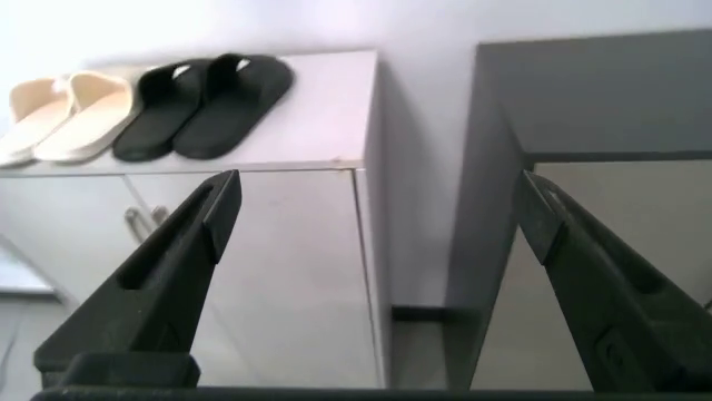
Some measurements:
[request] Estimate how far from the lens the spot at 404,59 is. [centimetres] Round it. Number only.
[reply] 68
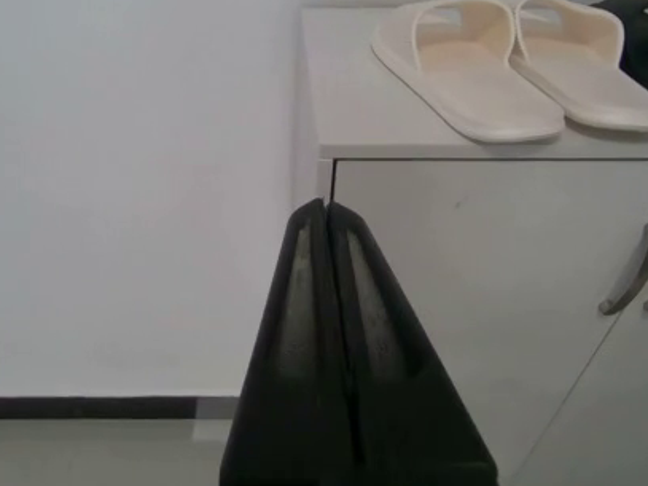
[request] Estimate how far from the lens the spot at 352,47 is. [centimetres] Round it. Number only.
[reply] 48
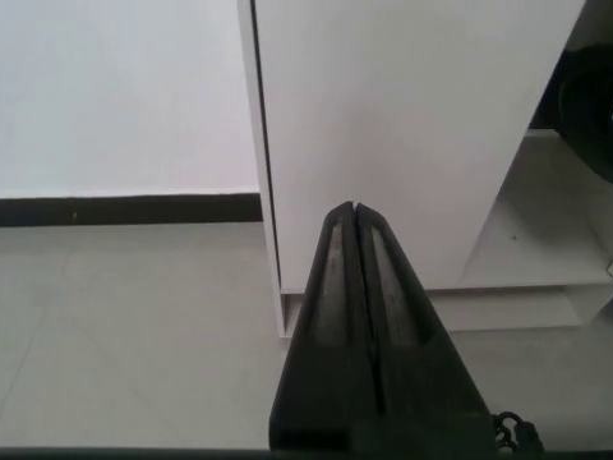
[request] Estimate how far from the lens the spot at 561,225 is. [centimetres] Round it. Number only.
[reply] 69
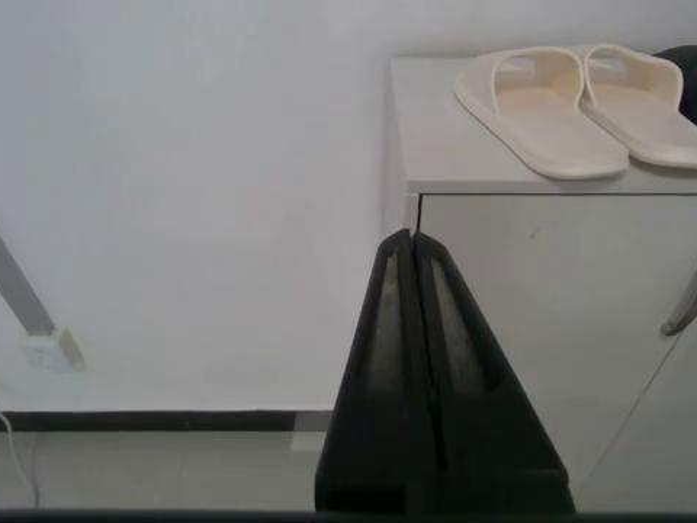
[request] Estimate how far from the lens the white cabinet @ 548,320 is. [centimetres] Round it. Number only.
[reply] 44
